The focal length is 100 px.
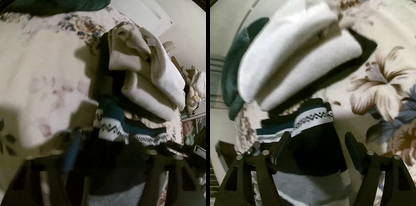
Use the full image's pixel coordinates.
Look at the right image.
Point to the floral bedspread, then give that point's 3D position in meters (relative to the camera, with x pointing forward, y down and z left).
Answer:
(397, 98), at (0.107, -0.009, -0.131)

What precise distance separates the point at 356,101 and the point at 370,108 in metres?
0.027

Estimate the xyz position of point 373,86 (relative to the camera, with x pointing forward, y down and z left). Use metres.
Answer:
(0.135, -0.028, -0.099)

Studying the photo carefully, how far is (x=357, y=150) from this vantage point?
2.96 inches

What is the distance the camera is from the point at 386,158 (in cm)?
5.7

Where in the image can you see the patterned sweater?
(315, 142)

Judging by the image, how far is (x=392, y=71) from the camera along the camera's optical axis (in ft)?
0.376

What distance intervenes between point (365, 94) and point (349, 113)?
4.2 cm

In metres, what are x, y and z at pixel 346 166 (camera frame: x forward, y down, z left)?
(0.140, 0.115, -0.060)

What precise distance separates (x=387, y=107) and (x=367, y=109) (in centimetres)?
3.5

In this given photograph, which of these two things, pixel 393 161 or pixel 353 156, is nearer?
pixel 393 161

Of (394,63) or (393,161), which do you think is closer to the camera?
(393,161)

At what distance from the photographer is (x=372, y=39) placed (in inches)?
5.37

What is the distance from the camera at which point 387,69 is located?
0.121 metres

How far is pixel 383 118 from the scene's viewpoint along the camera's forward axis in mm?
119

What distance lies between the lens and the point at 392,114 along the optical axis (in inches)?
4.35

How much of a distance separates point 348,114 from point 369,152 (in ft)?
0.304

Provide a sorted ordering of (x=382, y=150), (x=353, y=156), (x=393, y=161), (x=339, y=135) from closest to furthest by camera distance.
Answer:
(x=393, y=161) → (x=353, y=156) → (x=382, y=150) → (x=339, y=135)

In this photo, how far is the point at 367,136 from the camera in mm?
132
